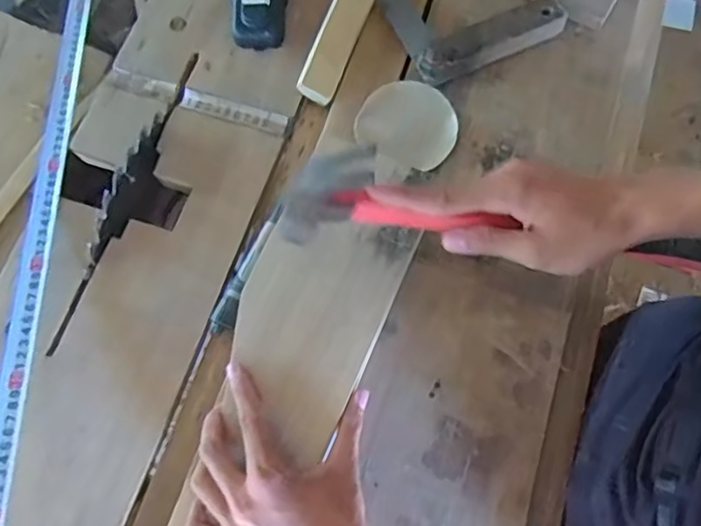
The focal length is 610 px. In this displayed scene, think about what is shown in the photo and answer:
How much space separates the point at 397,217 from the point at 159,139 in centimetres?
29.5

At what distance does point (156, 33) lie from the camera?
2.027 feet

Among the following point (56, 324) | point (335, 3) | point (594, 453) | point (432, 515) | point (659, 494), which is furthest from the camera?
point (335, 3)

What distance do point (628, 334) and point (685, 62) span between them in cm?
129.6

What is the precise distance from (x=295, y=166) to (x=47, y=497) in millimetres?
338

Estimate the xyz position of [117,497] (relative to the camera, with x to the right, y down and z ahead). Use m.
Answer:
(-0.185, 0.186, 0.511)

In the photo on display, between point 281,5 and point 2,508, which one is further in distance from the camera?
point 281,5

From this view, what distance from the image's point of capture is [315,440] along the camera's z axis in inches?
18.43

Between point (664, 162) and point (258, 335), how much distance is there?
4.268 ft

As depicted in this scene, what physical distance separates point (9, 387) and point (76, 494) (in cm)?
10.0

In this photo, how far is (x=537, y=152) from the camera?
0.56 meters

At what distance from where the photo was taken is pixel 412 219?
41.0 centimetres

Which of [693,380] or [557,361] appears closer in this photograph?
[693,380]

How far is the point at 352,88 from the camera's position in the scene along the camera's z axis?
0.58m

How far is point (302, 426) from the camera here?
1.547 ft

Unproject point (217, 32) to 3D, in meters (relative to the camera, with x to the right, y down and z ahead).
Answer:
(-0.134, -0.232, 0.613)

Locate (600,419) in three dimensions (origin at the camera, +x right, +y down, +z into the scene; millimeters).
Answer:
(186, 116, 447)

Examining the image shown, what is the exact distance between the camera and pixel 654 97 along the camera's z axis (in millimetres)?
1482

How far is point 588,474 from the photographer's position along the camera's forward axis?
0.44 meters

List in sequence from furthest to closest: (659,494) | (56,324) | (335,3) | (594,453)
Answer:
(335,3)
(56,324)
(594,453)
(659,494)

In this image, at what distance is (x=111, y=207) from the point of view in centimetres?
55.2

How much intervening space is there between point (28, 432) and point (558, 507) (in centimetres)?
42.2
